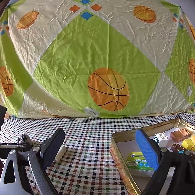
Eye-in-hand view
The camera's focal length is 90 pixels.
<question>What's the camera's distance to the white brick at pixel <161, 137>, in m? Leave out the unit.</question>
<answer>0.18</answer>
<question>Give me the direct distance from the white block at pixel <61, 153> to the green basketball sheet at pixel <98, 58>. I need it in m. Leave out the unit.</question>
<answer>0.31</answer>
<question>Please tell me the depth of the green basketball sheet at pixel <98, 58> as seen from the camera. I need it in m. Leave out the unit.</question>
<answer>0.31</answer>
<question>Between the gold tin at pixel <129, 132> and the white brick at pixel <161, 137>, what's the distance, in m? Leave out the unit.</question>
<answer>0.09</answer>
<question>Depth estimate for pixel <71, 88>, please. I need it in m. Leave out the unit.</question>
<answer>0.34</answer>
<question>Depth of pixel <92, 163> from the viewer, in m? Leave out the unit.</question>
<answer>0.18</answer>
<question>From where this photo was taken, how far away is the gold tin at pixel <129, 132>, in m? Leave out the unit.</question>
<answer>0.22</answer>
